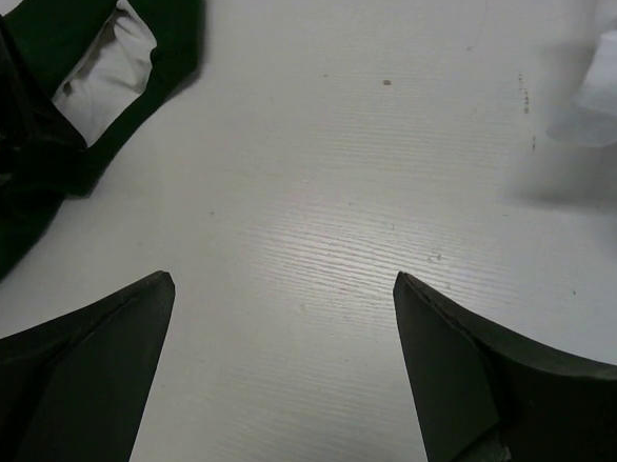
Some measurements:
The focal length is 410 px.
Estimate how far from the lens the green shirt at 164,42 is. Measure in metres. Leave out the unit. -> 0.393
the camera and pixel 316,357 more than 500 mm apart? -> no
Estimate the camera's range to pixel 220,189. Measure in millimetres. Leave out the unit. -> 357
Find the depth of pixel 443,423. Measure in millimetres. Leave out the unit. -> 101
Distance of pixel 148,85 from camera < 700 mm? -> yes
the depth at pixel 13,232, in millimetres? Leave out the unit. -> 377
